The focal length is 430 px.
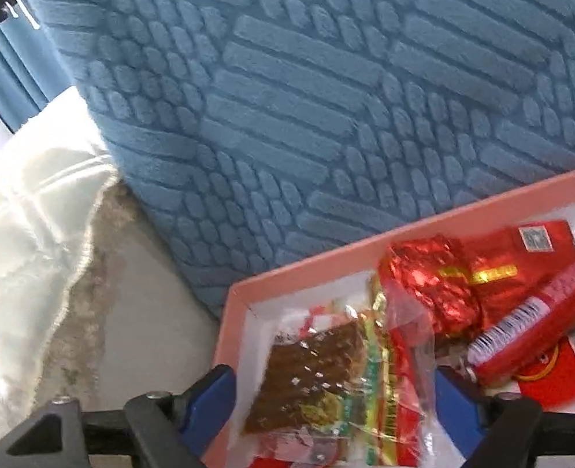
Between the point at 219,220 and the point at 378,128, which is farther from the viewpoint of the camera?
the point at 219,220

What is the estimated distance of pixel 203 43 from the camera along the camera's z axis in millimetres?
173

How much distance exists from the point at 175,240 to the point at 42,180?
0.254ft

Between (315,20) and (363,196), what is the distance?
0.086 m

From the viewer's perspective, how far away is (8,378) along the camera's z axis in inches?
4.93

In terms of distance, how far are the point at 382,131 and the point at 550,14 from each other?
0.092 meters

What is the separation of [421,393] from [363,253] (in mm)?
78

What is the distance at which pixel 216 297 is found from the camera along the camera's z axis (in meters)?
0.238

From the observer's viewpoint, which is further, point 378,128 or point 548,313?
point 378,128

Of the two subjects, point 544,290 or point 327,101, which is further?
point 327,101

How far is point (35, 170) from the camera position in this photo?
0.679 feet

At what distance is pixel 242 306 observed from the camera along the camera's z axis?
0.235 metres

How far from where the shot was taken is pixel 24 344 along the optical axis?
0.446 ft

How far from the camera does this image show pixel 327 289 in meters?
0.223

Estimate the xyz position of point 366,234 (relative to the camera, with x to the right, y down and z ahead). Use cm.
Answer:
(3.9, 0.0, 21.8)

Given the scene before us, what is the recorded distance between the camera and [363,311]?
20.1 cm

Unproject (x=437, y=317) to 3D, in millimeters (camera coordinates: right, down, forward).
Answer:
(62, 34, 173)

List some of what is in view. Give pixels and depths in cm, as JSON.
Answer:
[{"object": "code label", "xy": [531, 243], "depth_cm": 18.2}, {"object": "blue textured cushion", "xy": [363, 54], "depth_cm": 17.0}]
